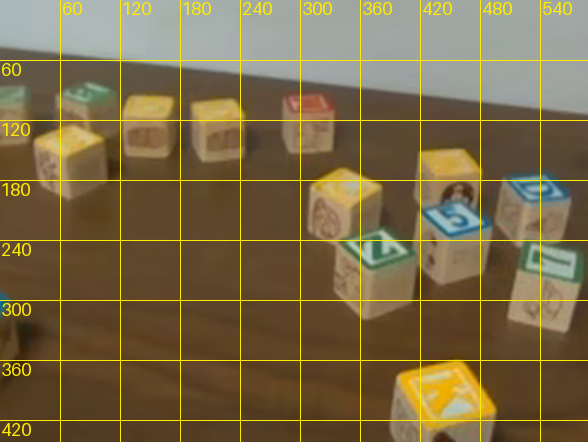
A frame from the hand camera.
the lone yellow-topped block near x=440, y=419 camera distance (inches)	11
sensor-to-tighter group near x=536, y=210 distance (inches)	17
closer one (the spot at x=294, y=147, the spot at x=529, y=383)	spot at x=529, y=383
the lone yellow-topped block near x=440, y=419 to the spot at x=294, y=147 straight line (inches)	11
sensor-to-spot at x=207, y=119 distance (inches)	20
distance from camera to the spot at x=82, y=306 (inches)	15
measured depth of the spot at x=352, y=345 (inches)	15
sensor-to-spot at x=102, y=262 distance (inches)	16
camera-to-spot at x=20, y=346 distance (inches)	14
